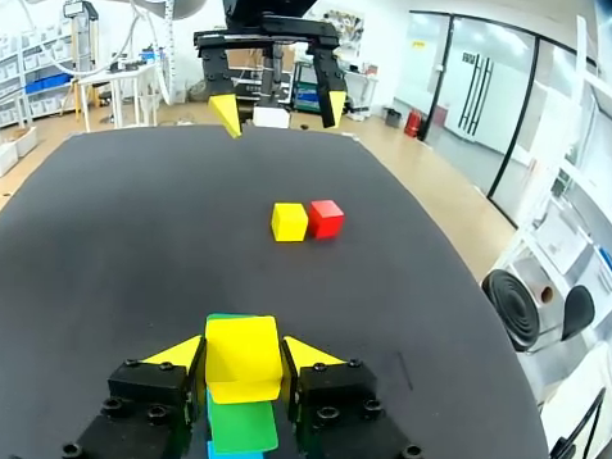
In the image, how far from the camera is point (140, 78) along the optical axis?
5.475 ft

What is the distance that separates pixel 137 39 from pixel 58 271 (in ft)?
13.799

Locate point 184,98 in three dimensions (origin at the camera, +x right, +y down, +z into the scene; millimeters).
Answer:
(-1655, -1934, 3285)

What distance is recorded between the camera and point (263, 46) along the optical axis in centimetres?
21.4

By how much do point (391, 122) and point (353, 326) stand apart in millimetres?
4738

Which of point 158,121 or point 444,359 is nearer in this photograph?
point 444,359

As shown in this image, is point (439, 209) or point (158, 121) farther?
point (158, 121)

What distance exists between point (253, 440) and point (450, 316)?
249 millimetres

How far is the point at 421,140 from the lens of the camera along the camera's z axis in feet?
13.445

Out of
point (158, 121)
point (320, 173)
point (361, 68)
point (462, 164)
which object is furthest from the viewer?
point (361, 68)

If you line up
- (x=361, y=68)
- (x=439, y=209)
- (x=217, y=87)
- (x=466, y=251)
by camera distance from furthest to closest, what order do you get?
(x=361, y=68), (x=439, y=209), (x=466, y=251), (x=217, y=87)

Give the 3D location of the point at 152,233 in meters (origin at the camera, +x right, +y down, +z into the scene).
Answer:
(-0.161, 0.004, 0.253)

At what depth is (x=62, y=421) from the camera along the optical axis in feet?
0.294

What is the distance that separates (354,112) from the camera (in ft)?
13.395

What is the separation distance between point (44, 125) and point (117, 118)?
1.775 m

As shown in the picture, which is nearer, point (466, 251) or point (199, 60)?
point (466, 251)

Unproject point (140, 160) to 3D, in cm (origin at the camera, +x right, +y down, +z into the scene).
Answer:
(-25.8, -11.4, 36.4)

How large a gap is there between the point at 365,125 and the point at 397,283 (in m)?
4.051

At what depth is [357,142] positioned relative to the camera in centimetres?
61.3

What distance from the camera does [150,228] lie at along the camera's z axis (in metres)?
0.258

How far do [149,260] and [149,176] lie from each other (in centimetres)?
17.1

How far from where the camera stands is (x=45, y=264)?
0.178m

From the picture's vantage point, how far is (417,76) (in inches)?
154.79
